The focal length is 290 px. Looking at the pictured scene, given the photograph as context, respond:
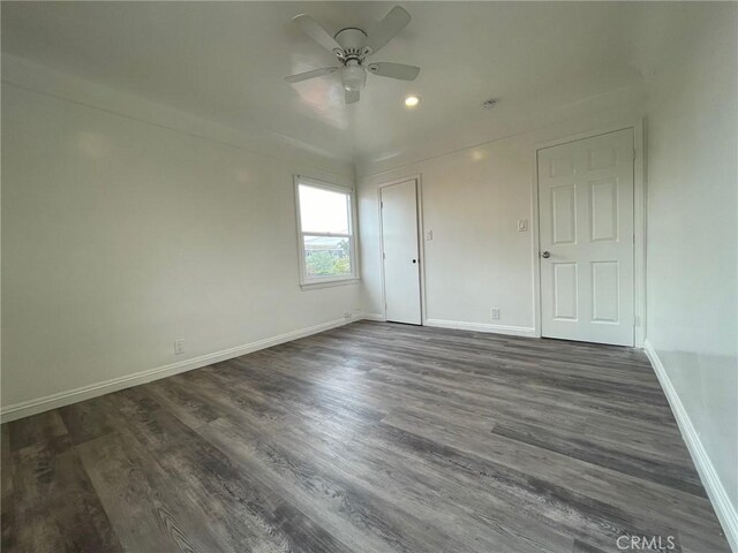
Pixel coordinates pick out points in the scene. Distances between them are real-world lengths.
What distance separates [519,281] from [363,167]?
8.93ft

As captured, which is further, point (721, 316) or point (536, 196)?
point (536, 196)

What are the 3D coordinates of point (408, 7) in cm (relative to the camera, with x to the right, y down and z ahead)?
(24, -160, 171)

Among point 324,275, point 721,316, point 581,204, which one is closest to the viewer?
point 721,316

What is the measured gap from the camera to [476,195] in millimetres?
3445

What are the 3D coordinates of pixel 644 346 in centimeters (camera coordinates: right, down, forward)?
(249, 63, 261)

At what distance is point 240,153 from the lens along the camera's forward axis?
3.16 m

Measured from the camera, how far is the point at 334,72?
219 centimetres

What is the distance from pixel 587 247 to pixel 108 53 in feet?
13.8

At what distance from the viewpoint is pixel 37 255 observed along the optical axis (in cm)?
204

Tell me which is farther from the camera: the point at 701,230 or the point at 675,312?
the point at 675,312

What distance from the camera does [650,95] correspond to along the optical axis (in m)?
2.37

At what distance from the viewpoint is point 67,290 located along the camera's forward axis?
7.08ft

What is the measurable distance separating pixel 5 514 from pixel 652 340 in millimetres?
4033

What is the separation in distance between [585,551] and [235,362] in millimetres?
2866

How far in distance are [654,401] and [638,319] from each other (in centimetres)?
119

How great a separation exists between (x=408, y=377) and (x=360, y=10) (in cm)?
251

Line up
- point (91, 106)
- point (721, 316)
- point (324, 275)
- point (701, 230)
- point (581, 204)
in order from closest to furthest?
point (721, 316)
point (701, 230)
point (91, 106)
point (581, 204)
point (324, 275)

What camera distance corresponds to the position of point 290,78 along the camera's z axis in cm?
204

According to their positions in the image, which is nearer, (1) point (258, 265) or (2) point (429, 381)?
(2) point (429, 381)

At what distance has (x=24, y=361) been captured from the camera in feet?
6.55

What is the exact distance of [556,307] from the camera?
10.0ft

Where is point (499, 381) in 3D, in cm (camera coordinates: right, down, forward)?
(98, 79, 216)
